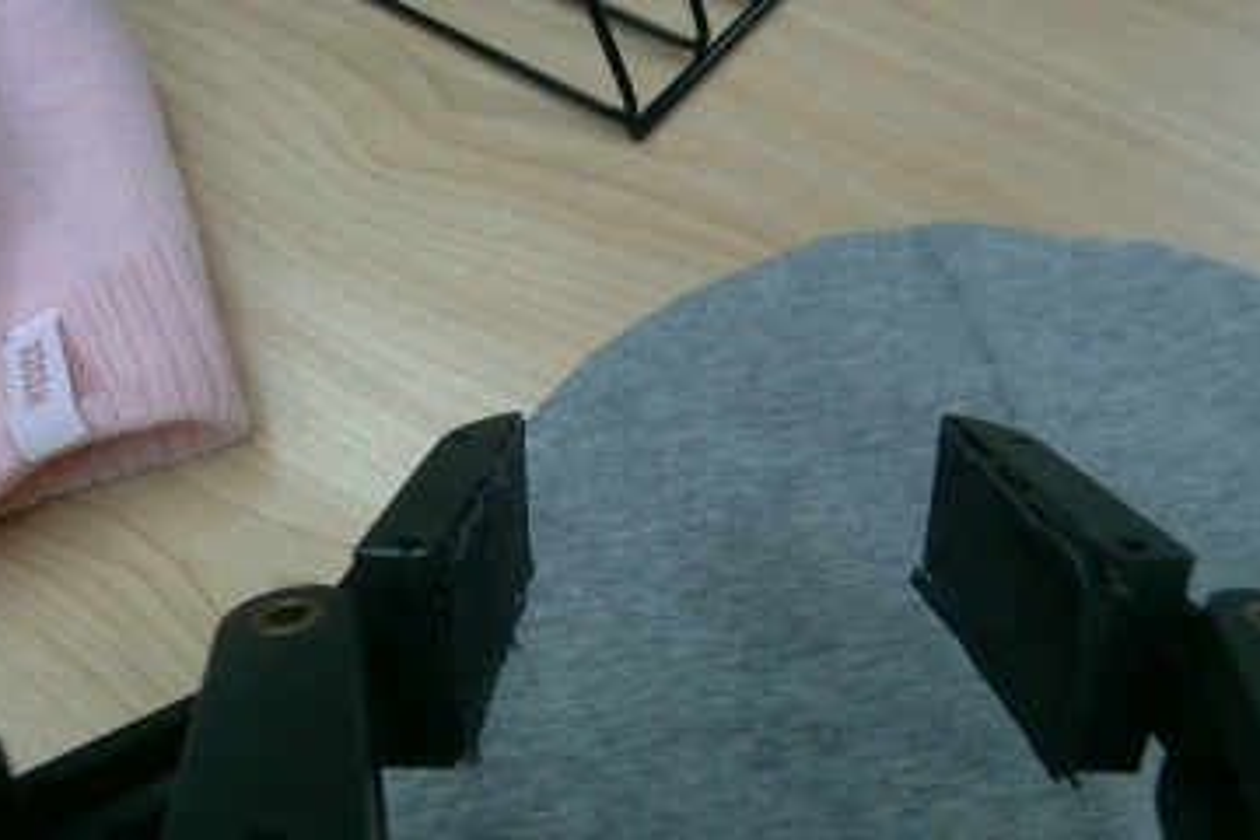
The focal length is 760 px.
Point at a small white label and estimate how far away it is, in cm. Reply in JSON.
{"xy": [50, 428], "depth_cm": 14.4}
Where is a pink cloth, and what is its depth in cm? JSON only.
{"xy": [61, 229], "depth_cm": 17.6}
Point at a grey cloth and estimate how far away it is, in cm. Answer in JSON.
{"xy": [743, 694], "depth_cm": 12.8}
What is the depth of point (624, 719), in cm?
12.6
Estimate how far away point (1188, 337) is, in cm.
15.8
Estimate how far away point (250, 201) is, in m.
0.181
